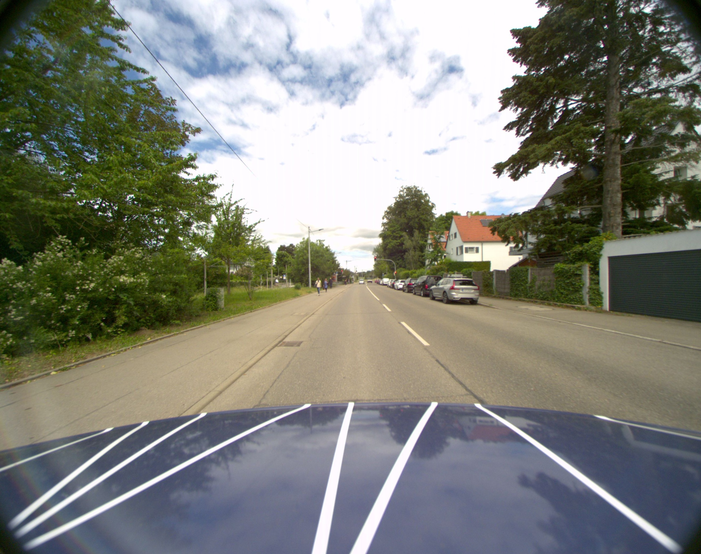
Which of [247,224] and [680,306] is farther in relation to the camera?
[247,224]

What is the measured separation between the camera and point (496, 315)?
39.5ft

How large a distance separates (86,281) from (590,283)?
17287 mm

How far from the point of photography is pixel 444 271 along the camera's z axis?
29.5m

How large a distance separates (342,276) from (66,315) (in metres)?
65.1

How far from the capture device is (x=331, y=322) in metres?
9.56

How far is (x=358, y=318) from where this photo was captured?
10.3 m

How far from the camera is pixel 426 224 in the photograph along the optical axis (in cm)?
5977

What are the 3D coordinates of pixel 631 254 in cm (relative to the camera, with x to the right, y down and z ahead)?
(1092, -97, 962)

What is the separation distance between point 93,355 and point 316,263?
30.2m

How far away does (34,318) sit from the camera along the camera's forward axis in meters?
4.80

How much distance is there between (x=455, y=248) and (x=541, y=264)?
1037 inches

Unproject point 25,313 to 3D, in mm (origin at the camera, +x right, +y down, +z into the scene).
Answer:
(-6168, 636, 4646)

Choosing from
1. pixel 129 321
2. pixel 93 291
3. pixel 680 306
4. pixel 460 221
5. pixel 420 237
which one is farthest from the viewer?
pixel 420 237

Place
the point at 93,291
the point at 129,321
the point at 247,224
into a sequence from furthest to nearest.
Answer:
the point at 247,224
the point at 129,321
the point at 93,291

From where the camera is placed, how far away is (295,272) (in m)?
39.6

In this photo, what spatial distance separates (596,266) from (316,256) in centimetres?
3016

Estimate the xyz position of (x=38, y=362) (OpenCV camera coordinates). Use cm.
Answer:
(-596, 156, 468)

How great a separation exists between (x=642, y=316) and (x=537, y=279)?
484 cm

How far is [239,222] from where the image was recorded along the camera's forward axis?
659 inches

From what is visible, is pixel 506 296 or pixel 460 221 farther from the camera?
pixel 460 221

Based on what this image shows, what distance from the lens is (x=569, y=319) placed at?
10287mm

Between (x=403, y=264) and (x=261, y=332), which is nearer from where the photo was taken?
(x=261, y=332)
